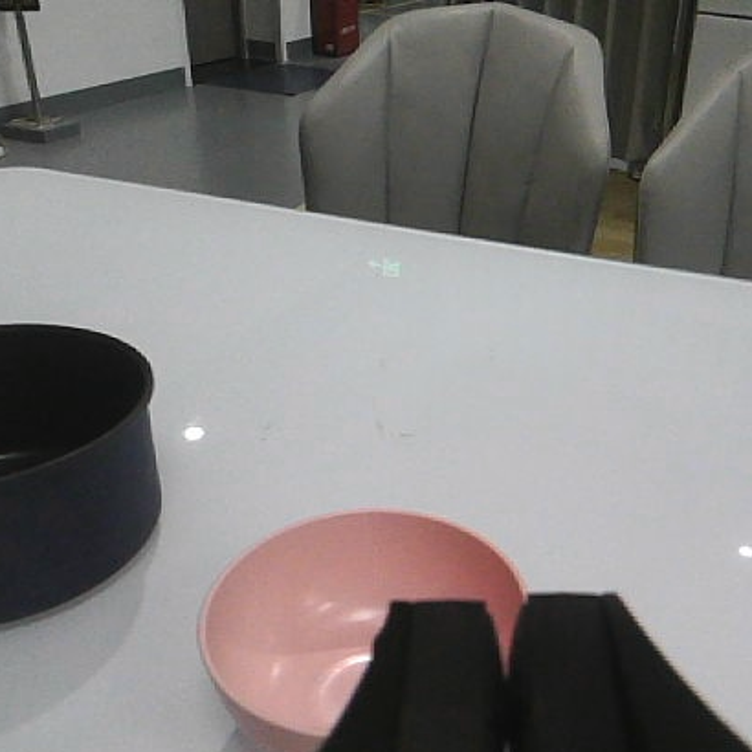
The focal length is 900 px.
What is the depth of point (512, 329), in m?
0.755
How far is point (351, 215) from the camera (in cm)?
144.5
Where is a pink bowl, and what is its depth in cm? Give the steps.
Location: (292, 619)
Edges: (217, 685), (489, 543)
Apparent size = √((489 − 217)² + (685 − 543)²) = 307 px
Actual size ≈ 13.0 cm
Depth = focal length × actual size / apparent size = 900 × 13.0 / 307 = 38.1 cm
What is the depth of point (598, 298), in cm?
82.3
